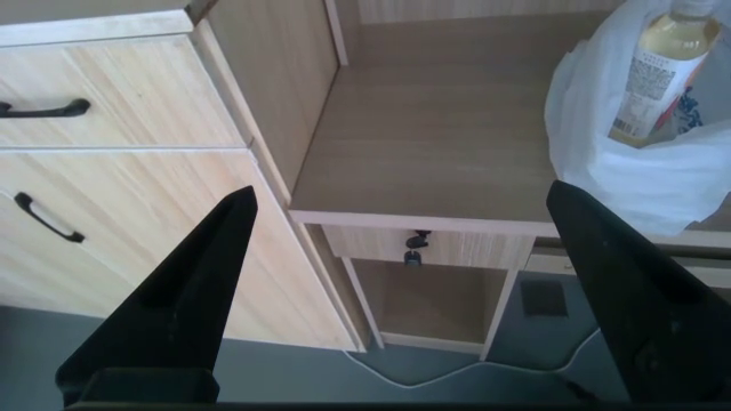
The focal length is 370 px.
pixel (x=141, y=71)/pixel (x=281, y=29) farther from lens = pixel (x=281, y=29)
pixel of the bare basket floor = bare basket floor not visible
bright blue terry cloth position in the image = not in the image
